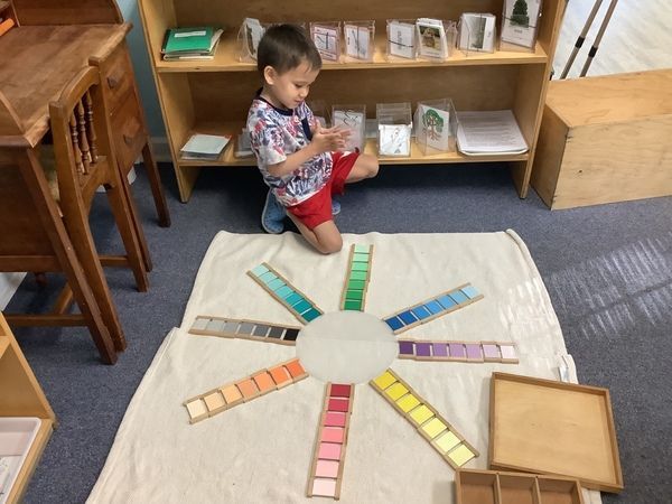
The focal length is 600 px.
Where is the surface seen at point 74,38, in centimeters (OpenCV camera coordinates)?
(-76, -62, 174)

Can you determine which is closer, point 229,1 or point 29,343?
point 29,343

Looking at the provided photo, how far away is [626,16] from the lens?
360cm

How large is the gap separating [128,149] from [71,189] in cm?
46

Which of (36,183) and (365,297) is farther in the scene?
(365,297)

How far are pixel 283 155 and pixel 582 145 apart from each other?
1.01 metres

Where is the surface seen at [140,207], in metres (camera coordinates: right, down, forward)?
(-0.75, -0.17, 2.29)

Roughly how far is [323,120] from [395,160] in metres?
0.32

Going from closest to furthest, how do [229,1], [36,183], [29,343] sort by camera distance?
[36,183] < [29,343] < [229,1]

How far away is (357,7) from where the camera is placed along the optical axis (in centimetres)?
216

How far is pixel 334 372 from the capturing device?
1.62m

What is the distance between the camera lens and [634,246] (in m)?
2.03

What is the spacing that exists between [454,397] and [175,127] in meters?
1.37

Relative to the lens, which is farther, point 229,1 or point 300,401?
point 229,1

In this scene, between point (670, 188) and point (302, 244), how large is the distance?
1.36m

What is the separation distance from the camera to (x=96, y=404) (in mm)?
1590

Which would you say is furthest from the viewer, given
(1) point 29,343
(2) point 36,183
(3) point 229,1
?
(3) point 229,1

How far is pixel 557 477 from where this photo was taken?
4.25 ft

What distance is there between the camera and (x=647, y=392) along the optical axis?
1.57 meters

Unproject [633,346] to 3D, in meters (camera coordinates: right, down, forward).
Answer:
(0.84, 0.27, 1.69)

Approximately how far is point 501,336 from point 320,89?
3.97 ft

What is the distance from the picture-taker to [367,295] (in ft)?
6.05

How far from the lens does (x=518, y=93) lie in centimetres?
232
